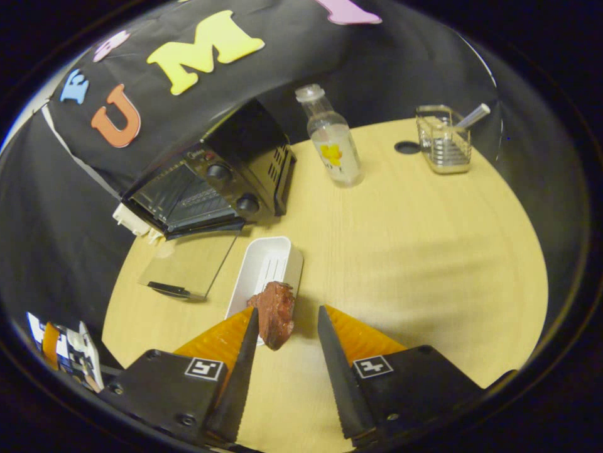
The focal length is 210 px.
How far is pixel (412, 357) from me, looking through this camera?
About 6.2 cm from the camera.

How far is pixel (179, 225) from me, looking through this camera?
About 41.6 cm from the camera.

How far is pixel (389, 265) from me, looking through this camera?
About 22.3 cm from the camera.

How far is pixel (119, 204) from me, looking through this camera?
About 55.3 cm from the camera.

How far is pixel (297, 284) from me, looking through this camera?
About 24.5 cm from the camera.

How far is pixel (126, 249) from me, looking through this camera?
About 69.5 cm from the camera.

